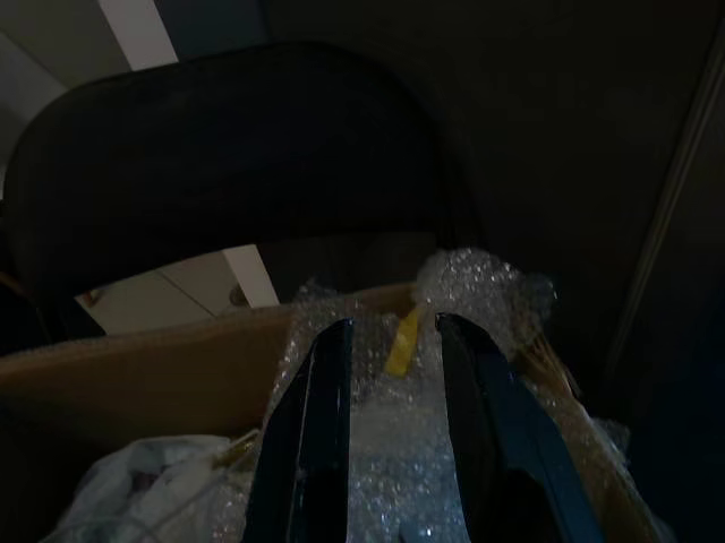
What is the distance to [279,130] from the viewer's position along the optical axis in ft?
1.362

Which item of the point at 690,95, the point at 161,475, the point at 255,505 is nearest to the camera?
the point at 255,505

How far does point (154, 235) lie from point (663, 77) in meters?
0.427

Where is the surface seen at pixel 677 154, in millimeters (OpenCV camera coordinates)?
(216, -75, 317)

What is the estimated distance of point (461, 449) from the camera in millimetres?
85

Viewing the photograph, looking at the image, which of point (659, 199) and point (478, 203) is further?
point (478, 203)

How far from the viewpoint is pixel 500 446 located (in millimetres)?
69

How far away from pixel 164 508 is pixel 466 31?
17.42 inches

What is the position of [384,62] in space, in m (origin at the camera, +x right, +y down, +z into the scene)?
(0.019, -0.186, 0.426)

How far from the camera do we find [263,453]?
74mm

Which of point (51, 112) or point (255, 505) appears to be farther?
point (51, 112)

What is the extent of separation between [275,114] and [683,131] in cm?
31.3

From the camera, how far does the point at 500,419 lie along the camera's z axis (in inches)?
2.87

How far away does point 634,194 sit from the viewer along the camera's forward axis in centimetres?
35.6

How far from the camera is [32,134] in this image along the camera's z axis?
417 mm

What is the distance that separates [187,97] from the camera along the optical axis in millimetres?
411

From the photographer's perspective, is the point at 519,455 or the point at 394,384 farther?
the point at 394,384

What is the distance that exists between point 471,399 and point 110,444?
0.455 metres

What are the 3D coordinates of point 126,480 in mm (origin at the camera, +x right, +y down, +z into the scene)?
(-209, 191, 405)

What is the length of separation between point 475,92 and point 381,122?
85 mm

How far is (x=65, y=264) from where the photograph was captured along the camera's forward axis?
1.443 ft

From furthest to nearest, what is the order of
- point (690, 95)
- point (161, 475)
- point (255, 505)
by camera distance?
point (161, 475)
point (690, 95)
point (255, 505)

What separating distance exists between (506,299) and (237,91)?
29.3 cm
